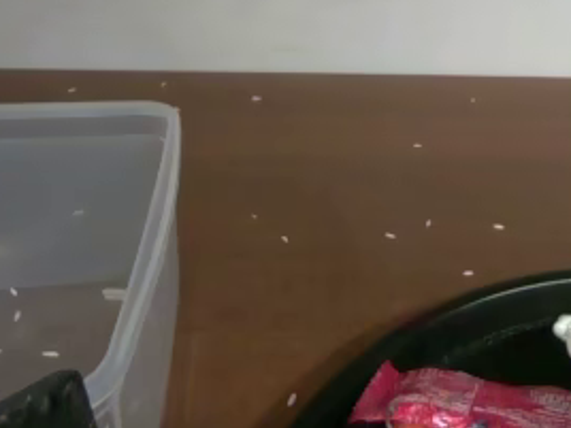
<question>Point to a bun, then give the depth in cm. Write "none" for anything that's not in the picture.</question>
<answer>none</answer>
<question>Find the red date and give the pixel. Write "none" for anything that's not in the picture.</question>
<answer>none</answer>
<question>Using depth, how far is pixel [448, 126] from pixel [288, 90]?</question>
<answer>My estimate is 14.3 centimetres.</answer>
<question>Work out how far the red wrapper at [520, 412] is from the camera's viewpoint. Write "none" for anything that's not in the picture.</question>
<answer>It's roughly 26.0 centimetres from the lens.</answer>
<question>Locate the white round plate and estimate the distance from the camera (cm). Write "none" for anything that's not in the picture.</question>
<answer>none</answer>
